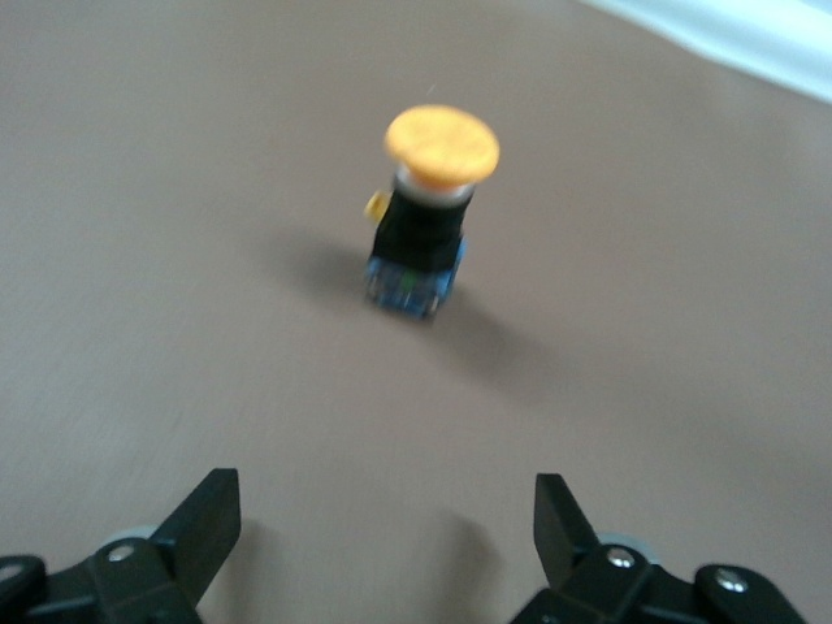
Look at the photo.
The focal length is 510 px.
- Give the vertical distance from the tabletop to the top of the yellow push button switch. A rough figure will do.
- 78 millimetres.
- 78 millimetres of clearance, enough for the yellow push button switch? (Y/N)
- Y.
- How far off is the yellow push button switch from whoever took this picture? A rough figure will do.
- 164 millimetres.
